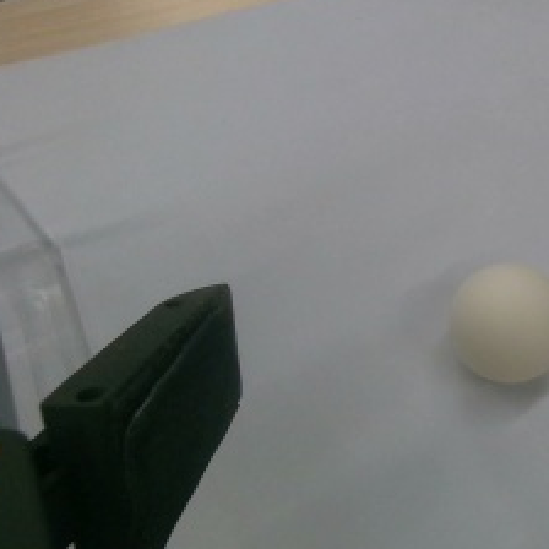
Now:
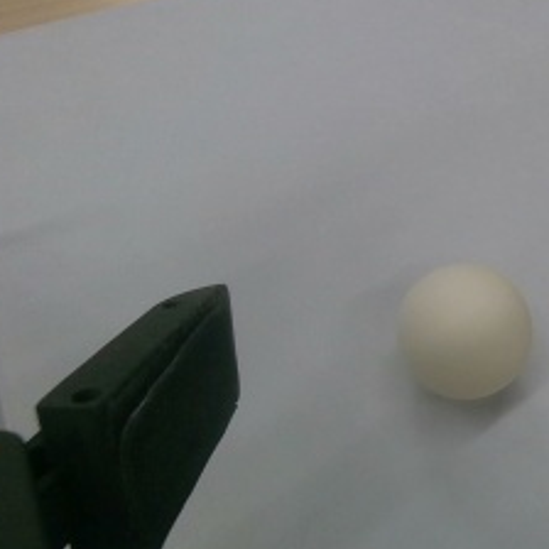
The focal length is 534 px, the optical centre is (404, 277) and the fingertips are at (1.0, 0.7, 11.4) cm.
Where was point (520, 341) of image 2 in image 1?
out of view
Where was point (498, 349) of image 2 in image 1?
[536, 341]
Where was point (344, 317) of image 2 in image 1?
[395, 311]
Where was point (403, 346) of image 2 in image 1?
[451, 338]
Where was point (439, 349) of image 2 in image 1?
[487, 339]
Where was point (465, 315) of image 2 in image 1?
[507, 310]
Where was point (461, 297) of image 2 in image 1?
[505, 294]
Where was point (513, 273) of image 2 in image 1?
out of view
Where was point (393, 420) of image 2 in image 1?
[441, 404]
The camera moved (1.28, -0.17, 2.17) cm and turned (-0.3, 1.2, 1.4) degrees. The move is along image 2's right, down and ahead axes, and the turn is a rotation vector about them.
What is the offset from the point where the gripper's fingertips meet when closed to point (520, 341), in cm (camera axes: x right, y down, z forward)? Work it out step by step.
Same point in image 1: out of view, so can't triangulate
Depth ≈ 15.0 cm
Right of the camera = (x - centre x) · depth / focal length = (520 - 404) · 15.0 / 534 = 3.3 cm
Down from the camera = (y - centre y) · depth / focal length = (341 - 277) · 15.0 / 534 = 1.8 cm
Offset = (right, down, depth) - fingertips = (3.3, 1.8, 15.0) - (1.0, 0.7, 11.4) = (2.3, 1.1, 3.6) cm
Is that point where the fingertips would close? no
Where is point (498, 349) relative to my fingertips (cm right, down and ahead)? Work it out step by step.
Same point in image 1: (536, 341)
Lens distortion: small
With the camera's turn undone = (536, 341) rotated by (0.3, -1.2, -1.4) degrees = (526, 335)
Shift in x = 526 - 498 = 28 px
Pixels from centre = 526 - 404 = 122 px
Depth = (focal length · move right - pixels from centre · move ahead) / shift = (534 · 1.28 - 122 · 2.17) / 28 = (683.52 - 264.74) / 28 = 418.78 / 28 = 15.0 cm
Right of the camera = (x - centre x) · depth / focal length = (498 - 404) · 15.0 / 534 = 2.6 cm
Down from the camera = (y - centre y) · depth / focal length = (349 - 277) · 15.0 / 534 = 2.0 cm
Offset = (right, down, depth) - fingertips = (2.6, 2.0, 15.0) - (1.0, 0.7, 11.4) = (1.6, 1.3, 3.6) cm
Is that point where the fingertips would close? no
